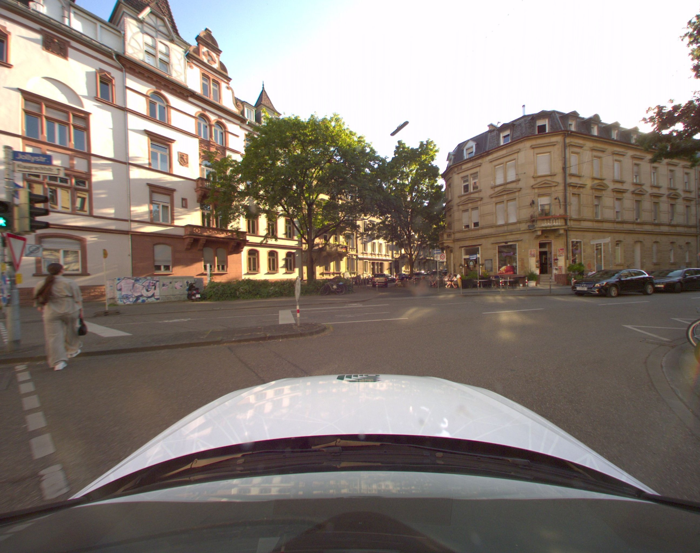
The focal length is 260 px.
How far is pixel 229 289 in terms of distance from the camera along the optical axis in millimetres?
17143

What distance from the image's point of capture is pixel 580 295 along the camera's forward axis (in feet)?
50.5

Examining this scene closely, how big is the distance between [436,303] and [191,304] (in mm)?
13942

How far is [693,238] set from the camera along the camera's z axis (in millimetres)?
27653

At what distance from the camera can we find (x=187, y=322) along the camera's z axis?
30.3 ft

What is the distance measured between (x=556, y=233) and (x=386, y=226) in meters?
16.4

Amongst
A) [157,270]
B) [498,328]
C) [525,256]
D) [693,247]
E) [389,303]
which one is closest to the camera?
[498,328]

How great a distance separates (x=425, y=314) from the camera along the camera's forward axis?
31.1 feet

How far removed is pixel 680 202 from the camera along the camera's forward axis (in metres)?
26.9

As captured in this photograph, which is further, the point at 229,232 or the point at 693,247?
the point at 693,247

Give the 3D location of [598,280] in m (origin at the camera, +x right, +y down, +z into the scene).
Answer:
(13.37, 0.28, 14.37)

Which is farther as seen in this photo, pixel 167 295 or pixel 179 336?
pixel 167 295

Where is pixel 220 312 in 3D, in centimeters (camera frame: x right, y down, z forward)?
(-641, 175, 1252)

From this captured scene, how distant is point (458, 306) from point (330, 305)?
20.6ft

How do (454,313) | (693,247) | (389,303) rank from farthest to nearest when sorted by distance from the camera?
(693,247)
(389,303)
(454,313)

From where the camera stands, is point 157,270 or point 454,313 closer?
point 454,313

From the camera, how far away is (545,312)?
9.56 m

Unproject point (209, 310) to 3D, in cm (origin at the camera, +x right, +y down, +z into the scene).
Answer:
(-734, 179, 1320)

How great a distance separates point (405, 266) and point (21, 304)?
177 feet

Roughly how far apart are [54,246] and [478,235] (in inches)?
1259

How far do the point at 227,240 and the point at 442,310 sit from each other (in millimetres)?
20230

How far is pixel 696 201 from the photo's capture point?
27.8m

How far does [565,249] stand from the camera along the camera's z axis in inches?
838
